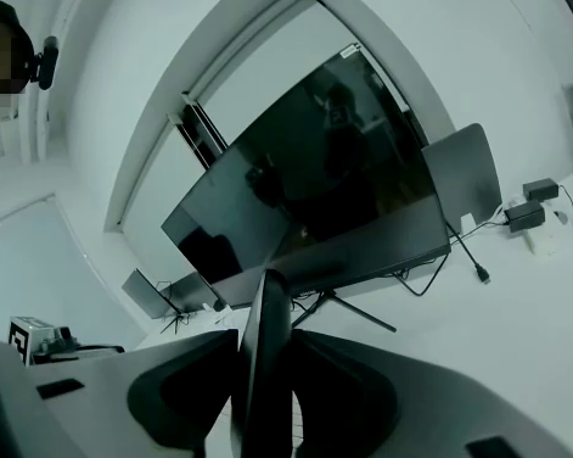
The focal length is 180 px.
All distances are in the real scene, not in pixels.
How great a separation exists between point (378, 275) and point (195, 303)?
40.83 inches

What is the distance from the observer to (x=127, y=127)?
2.222 feet

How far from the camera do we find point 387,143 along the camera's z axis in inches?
9.35

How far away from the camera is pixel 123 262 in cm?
126.9

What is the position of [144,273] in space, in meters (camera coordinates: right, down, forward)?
(-1.306, 0.394, 1.375)

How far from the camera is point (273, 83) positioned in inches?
24.45

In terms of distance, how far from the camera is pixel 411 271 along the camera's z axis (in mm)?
424

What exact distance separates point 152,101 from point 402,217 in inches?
39.00

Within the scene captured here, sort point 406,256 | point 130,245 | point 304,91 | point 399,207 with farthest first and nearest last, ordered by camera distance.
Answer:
point 130,245
point 406,256
point 399,207
point 304,91

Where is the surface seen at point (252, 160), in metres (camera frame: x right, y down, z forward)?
(-0.057, -0.119, 0.307)

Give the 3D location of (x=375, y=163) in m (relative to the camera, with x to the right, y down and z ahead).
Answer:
(0.131, -0.096, 0.256)

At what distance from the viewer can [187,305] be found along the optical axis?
3.344ft

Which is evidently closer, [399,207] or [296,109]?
[296,109]

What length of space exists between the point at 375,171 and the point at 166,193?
109.5 cm

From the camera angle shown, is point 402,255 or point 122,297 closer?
point 402,255

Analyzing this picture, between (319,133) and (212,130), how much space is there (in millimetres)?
724

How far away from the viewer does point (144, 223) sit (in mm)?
1150

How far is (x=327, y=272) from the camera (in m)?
0.377

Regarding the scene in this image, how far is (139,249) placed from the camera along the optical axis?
1332 millimetres

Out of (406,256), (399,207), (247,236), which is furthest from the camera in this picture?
(247,236)

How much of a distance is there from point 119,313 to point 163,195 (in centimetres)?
113.3

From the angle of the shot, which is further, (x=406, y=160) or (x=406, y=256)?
(x=406, y=256)

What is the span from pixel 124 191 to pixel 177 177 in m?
0.572
